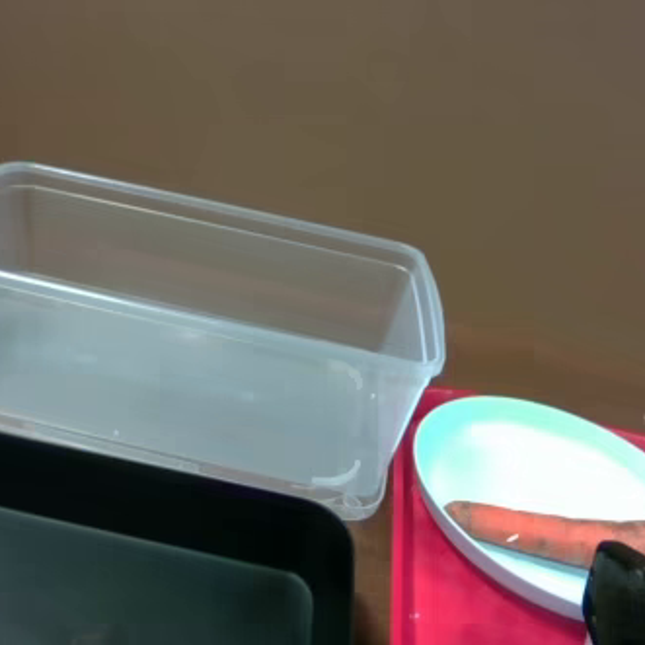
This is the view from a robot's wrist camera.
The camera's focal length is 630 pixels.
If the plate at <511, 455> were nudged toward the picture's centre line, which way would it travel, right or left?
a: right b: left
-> b
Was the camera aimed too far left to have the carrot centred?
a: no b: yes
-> b
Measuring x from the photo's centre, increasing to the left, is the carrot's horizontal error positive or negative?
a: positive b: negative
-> b
